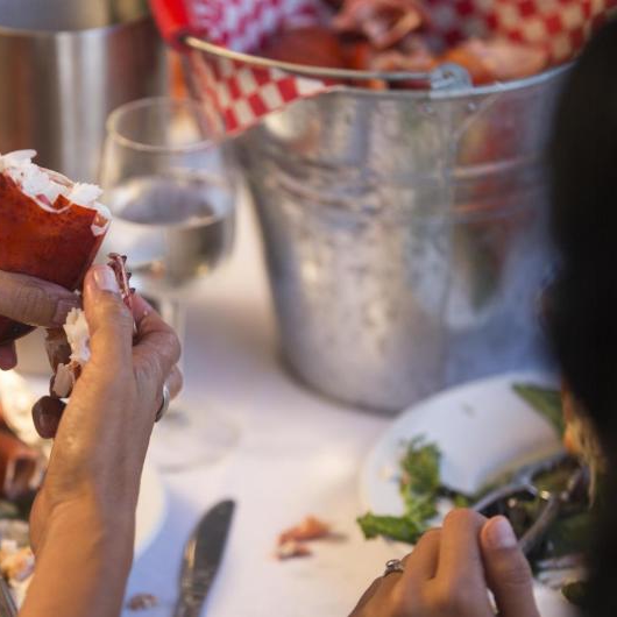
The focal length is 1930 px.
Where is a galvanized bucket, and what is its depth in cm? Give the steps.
Position in the image: (404, 229)
Edges: (397, 76), (408, 404)
Size in pixels = √((408 - 397)² + (404 - 76)²) = 328 px
True size ≈ 17.6 cm
Distance from the camera = focal length · true size / size in pixels = 1930 · 17.6 / 328 = 103.6 cm
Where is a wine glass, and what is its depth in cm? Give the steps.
Position in the image: (172, 234)
Edges: (158, 98), (193, 465)
Size in pixels = √((193 - 158)² + (465 - 98)²) = 369 px
True size ≈ 19.5 cm
Distance from the camera = focal length · true size / size in pixels = 1930 · 19.5 / 369 = 102.0 cm
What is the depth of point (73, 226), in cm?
82.9
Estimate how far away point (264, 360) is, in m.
1.144
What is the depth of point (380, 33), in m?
1.094
